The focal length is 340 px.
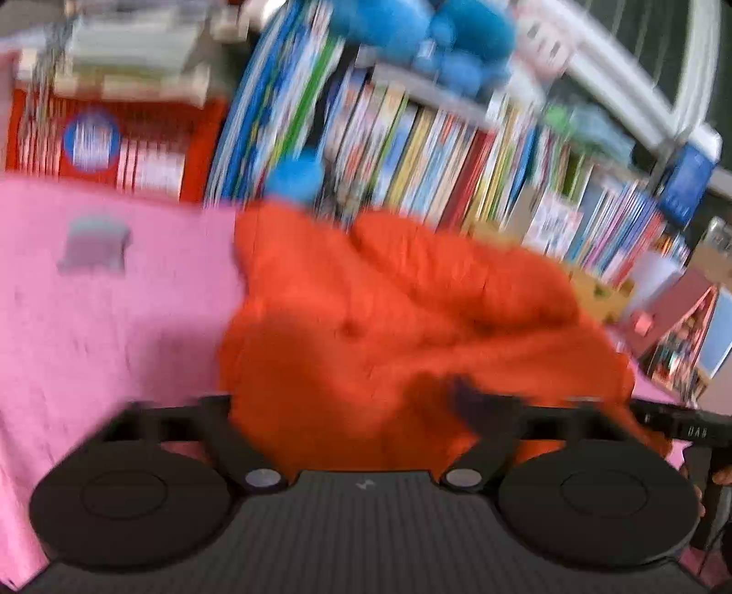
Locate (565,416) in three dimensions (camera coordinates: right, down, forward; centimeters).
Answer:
(5.5, 3.3, 7.7)

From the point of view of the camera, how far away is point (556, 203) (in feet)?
1.59

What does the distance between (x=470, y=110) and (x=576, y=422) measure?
1.554 feet

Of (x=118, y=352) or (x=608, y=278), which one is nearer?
(x=118, y=352)

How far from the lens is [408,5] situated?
33.5 centimetres

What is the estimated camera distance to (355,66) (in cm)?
37.8

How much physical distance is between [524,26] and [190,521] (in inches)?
27.81

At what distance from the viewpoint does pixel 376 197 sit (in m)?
0.49

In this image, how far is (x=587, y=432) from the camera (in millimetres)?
71

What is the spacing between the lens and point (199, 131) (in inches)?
13.39

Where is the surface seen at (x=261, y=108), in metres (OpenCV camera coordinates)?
(-0.128, -0.231, 0.361)

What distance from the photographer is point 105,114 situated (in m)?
0.29

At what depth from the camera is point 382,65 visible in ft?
1.27

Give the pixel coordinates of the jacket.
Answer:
(389,320)

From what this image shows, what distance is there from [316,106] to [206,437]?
418 mm

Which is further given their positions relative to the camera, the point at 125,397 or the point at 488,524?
the point at 125,397

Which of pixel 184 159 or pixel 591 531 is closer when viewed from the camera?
pixel 591 531

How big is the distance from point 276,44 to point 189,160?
0.18 meters
